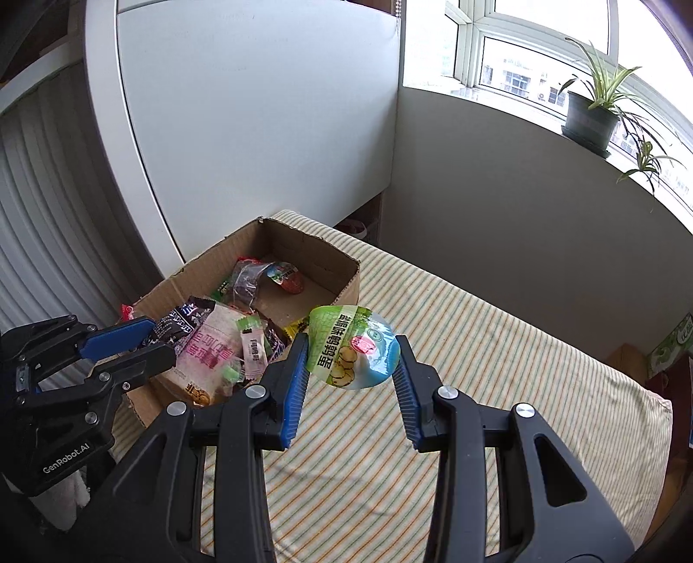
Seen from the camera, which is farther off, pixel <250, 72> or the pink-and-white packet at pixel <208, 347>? My answer is pixel <250, 72>.
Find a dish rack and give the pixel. I don't see a dish rack.
